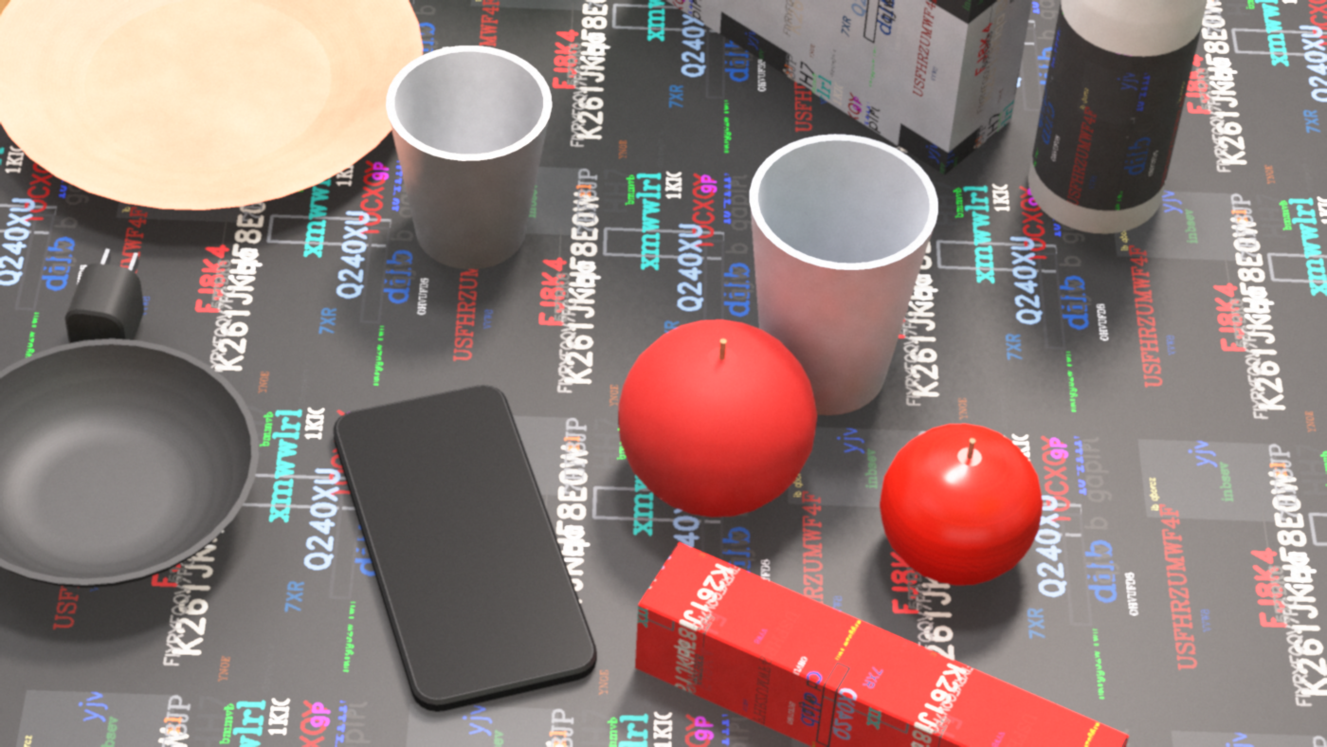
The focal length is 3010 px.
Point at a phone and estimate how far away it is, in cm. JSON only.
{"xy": [463, 549], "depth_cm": 124.5}
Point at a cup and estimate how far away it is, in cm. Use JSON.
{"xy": [469, 119], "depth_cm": 136.3}
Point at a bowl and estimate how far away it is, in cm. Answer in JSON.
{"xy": [118, 462], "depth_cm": 127.4}
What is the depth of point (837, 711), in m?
1.17
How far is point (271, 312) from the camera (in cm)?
133.9
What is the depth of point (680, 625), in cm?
118.2
